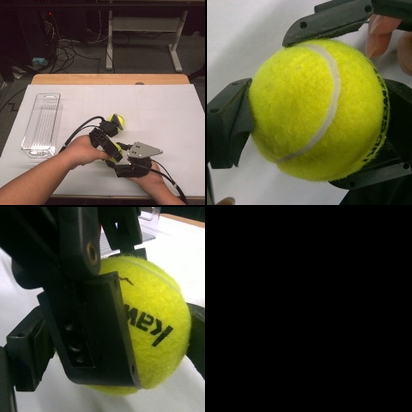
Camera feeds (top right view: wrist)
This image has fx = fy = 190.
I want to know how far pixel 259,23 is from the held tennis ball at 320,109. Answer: Roughly 11.2 centimeters in a straight line.
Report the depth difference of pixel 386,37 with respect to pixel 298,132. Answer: 4.6 centimeters behind.
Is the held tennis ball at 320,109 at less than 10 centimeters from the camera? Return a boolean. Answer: true
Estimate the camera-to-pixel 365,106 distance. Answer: Maybe 7.5 centimeters.
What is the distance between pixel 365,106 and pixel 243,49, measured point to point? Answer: 11.4 centimeters
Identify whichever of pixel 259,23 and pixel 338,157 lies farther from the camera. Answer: The more distant is pixel 259,23.
